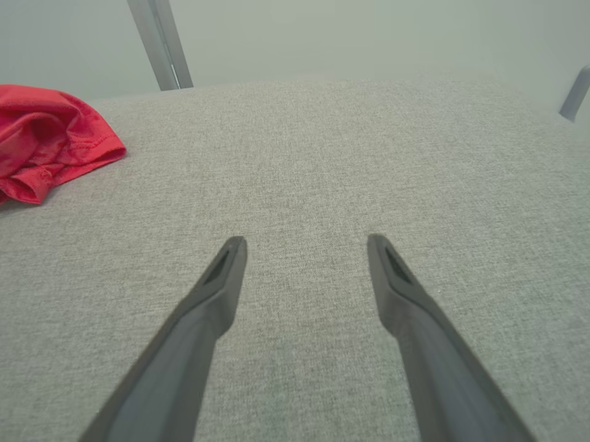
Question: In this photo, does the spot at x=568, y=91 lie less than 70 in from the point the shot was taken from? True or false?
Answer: True.

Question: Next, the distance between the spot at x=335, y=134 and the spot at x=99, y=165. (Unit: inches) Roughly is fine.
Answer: 8 in.

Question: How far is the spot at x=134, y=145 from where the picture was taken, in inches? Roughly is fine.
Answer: 10 in.

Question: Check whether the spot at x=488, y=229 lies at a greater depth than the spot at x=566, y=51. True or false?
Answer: False.

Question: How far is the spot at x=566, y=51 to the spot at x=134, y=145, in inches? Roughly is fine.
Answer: 36 in.

